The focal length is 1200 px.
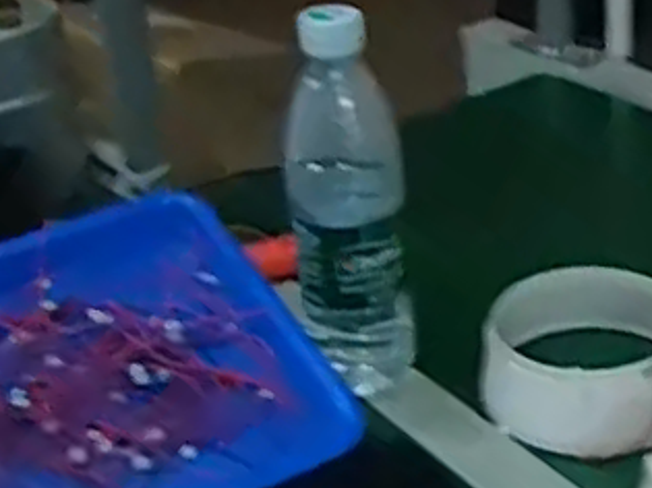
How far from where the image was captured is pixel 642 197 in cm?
119.6

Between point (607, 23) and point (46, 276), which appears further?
point (607, 23)

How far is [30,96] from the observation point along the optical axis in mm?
942

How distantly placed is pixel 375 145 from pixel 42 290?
0.236 meters

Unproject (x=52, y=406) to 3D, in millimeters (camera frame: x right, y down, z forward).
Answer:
(-152, 91, 692)

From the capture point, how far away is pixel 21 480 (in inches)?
25.75

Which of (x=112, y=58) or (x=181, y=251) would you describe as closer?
(x=181, y=251)

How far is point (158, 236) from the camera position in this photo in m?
0.769

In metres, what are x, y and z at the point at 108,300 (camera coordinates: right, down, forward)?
(-0.134, 0.035, 0.764)

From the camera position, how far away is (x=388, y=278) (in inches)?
26.61

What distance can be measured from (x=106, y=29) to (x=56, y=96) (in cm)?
6.5

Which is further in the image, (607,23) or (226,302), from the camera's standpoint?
(607,23)

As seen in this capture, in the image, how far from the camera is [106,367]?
720 mm

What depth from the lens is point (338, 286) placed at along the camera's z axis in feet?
2.240

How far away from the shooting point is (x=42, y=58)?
933 millimetres

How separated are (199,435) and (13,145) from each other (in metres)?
0.376

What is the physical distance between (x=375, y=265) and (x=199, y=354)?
13.8 centimetres

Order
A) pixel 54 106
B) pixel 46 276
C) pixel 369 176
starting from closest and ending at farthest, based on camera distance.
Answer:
1. pixel 369 176
2. pixel 46 276
3. pixel 54 106

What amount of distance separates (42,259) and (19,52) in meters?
0.228

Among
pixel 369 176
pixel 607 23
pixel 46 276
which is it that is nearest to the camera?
pixel 369 176

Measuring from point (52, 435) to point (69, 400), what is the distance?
0.031 m

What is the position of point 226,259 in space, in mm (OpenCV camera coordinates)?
(-62, 10, 765)

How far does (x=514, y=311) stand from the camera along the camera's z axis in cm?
69.8
